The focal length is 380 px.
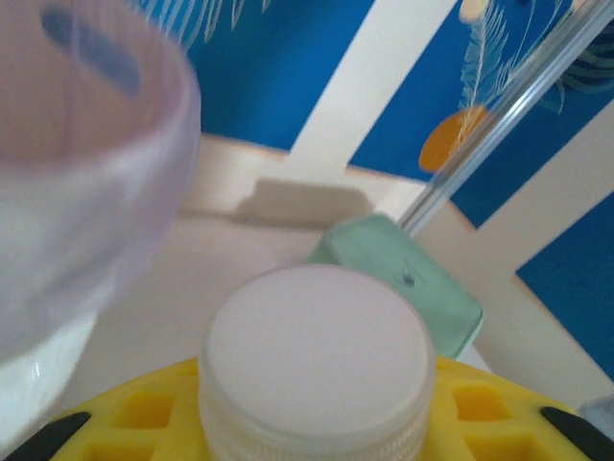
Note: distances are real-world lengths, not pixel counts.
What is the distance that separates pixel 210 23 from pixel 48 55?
0.650 feet

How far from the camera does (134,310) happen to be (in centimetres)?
42.4

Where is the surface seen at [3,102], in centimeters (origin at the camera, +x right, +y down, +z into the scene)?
(-22.8, -9.5, 28.0)

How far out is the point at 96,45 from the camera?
0.26 metres

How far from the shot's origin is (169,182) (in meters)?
0.19

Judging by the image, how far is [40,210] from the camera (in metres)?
0.12

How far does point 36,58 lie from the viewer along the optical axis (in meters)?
0.27

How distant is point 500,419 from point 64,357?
0.862 feet

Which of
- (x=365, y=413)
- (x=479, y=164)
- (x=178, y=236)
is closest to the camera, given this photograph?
(x=365, y=413)

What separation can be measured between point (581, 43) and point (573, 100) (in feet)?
0.30

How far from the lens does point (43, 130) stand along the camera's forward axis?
287 mm

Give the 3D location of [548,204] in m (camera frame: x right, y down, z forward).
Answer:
(0.439, -0.047, 0.682)

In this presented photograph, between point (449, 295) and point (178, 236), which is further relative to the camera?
point (449, 295)

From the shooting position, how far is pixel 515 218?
724 mm

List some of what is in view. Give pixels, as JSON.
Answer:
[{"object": "white-capped clear bottle", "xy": [317, 356]}]

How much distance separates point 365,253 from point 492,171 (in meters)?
0.38

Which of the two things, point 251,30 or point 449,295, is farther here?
point 449,295

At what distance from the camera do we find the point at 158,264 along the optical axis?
48.6 centimetres
